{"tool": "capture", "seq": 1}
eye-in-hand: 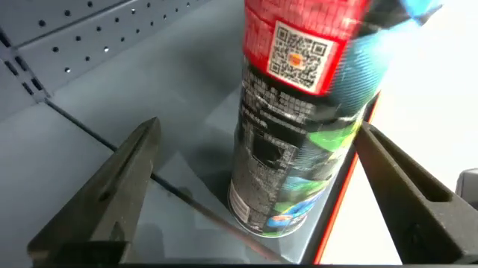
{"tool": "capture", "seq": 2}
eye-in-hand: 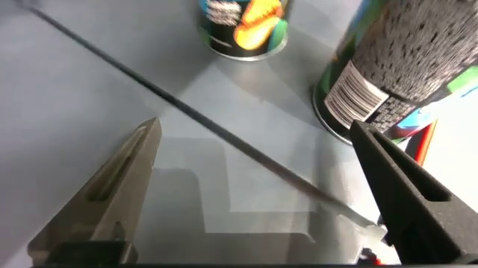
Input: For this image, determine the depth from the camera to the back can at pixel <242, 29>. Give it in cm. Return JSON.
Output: {"estimate_cm": 16.1}
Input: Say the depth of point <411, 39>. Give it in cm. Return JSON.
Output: {"estimate_cm": 8.9}
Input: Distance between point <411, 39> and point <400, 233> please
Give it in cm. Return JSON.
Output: {"estimate_cm": 7.0}
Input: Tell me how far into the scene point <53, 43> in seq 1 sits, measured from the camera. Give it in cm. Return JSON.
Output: {"estimate_cm": 24.3}
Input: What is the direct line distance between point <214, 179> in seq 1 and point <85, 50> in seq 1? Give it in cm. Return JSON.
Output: {"estimate_cm": 20.5}
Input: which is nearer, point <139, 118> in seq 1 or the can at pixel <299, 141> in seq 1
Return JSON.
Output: {"estimate": "can at pixel <299, 141> in seq 1"}
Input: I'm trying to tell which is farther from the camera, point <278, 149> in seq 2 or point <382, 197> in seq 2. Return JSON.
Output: {"estimate": "point <278, 149> in seq 2"}
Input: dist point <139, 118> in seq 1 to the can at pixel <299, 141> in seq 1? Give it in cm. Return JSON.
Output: {"estimate_cm": 19.4}
